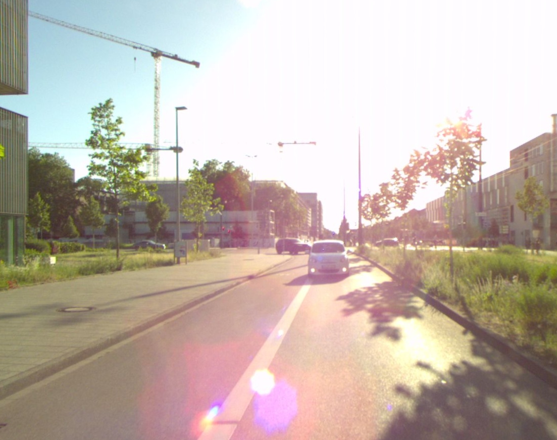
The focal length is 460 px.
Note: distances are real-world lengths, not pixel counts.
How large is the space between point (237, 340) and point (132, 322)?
2.58m

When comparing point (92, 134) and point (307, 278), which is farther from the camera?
point (92, 134)

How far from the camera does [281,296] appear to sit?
1332cm

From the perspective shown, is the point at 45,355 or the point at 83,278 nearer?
the point at 45,355

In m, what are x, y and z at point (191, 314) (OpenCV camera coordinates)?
(-1.95, 2.22, 10.96)

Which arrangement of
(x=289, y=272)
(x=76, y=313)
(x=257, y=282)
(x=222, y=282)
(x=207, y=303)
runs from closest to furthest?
(x=76, y=313) < (x=207, y=303) < (x=222, y=282) < (x=257, y=282) < (x=289, y=272)

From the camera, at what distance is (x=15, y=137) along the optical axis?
77.4 ft

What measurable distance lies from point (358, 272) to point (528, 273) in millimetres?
10555

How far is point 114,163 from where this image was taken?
872 inches

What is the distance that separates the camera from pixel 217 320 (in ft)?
32.4

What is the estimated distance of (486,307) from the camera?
28.5 feet

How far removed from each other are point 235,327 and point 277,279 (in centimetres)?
975

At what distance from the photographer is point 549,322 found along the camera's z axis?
21.7 feet

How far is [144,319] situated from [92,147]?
1527cm

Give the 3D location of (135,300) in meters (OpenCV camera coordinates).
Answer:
(-3.52, 2.07, 12.11)

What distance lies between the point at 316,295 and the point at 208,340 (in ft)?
19.3

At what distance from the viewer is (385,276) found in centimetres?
1824

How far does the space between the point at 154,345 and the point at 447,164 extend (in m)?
10.6

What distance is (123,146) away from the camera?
22.5 meters

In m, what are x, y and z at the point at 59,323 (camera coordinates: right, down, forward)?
(-4.06, 1.98, 9.19)

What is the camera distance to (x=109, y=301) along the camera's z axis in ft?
39.4

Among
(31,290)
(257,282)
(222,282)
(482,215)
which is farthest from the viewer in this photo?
(482,215)

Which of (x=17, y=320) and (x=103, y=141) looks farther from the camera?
(x=103, y=141)
